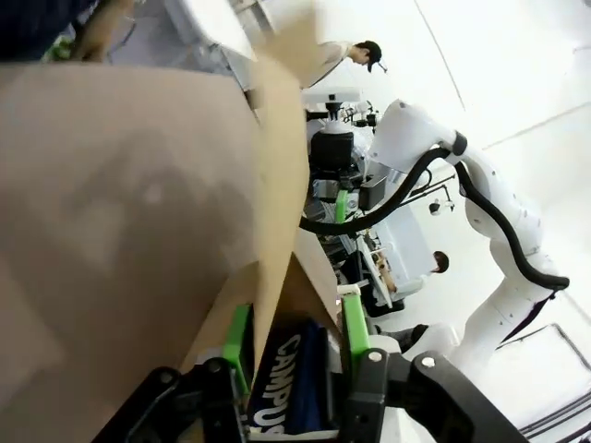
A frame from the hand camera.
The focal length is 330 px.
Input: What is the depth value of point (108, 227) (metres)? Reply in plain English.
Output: Roughly 0.236 m from the viewpoint.
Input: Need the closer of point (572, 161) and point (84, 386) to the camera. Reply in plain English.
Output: Point (84, 386), it seems.
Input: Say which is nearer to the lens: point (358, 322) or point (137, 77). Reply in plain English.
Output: Looks like point (358, 322).
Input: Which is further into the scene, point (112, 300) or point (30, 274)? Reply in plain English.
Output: Point (112, 300) is further.
